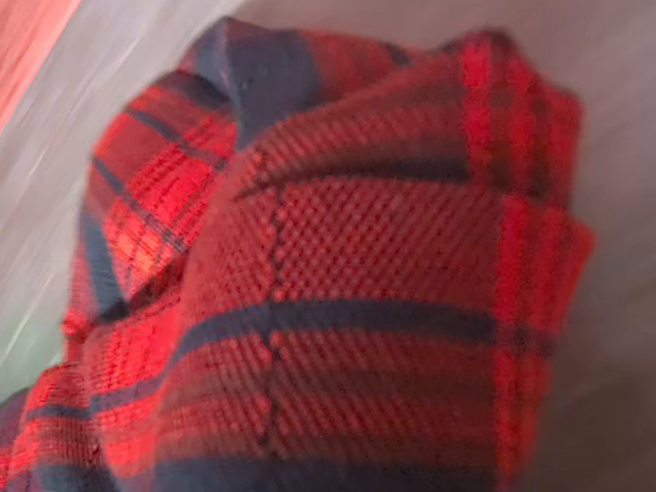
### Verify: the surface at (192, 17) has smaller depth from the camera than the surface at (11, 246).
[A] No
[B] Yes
[B]

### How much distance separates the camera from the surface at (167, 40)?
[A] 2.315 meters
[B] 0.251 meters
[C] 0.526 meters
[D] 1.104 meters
[B]

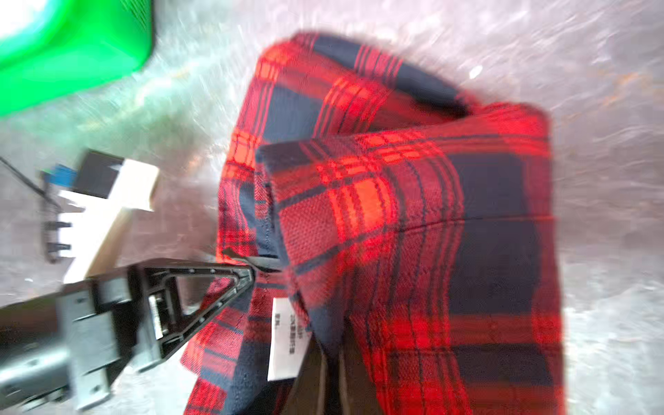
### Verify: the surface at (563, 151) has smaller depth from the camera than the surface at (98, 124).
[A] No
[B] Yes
[B]

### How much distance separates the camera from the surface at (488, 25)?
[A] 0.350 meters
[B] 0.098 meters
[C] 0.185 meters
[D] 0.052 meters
[C]

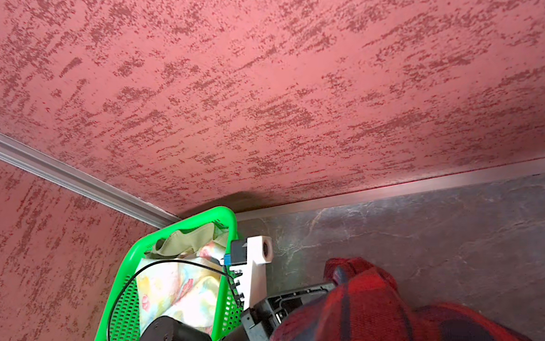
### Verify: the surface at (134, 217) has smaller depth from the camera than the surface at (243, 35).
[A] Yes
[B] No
[B]

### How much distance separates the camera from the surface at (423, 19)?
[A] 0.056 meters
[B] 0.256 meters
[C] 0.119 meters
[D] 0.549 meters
[B]

